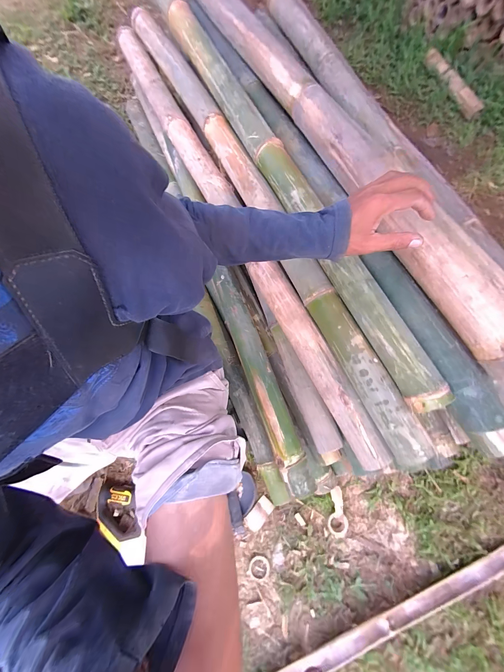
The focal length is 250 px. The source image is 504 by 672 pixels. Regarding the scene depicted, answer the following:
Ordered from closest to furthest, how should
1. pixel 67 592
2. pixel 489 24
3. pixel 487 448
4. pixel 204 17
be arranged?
pixel 67 592, pixel 487 448, pixel 204 17, pixel 489 24

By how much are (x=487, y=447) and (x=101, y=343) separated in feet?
2.190

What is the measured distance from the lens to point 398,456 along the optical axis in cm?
45.0

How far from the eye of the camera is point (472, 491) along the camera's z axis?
670 millimetres

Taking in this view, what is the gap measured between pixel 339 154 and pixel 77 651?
799 millimetres

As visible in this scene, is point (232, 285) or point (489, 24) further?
point (489, 24)

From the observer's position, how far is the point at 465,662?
22.58 inches

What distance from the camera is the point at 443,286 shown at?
440 mm

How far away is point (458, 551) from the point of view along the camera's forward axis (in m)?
0.632

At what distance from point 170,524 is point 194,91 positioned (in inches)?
40.01

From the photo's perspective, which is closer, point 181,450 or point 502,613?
point 181,450

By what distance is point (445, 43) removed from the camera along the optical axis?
1.062m

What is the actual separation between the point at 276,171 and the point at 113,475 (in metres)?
0.871

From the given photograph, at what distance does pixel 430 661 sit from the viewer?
0.585 metres

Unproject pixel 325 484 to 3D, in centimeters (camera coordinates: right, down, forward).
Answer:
(18.0, 36.6, 61.9)

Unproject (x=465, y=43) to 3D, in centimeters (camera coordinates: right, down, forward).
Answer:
(87.3, -119.8, 102.8)

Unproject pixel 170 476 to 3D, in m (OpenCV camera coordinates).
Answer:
(-0.110, 0.190, 0.340)

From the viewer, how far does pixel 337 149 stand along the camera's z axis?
531 mm

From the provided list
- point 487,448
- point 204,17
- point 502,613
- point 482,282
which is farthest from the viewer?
point 204,17

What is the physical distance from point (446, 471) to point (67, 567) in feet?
2.752

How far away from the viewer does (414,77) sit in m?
1.091

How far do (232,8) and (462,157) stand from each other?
0.933 metres

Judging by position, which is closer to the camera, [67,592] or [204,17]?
[67,592]
